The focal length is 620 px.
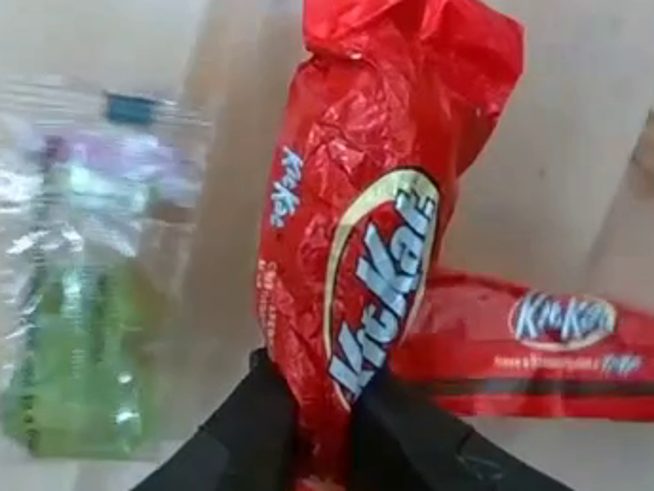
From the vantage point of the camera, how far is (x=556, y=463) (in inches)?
5.73

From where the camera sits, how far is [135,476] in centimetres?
12.7

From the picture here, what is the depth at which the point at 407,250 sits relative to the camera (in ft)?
0.274

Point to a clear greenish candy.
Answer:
(76, 284)

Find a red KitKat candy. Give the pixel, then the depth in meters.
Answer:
[381,208], 0.083 meters

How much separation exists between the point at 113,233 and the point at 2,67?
0.117 ft

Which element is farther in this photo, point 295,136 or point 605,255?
point 605,255

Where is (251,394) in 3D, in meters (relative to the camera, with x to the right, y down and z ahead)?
(-0.011, 0.021, 0.085)

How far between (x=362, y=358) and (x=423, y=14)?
1.91 inches

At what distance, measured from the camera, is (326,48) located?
0.086 m

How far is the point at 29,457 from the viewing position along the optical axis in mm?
121

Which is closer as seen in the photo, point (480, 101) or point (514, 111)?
point (480, 101)

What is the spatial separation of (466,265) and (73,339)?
0.082m

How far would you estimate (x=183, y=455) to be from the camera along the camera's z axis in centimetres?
6.6

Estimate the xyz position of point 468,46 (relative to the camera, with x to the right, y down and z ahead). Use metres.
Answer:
(0.020, -0.028, 0.091)

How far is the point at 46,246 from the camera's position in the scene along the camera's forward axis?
0.373 ft

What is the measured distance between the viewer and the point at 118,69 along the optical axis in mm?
111

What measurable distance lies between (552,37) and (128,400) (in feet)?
0.365
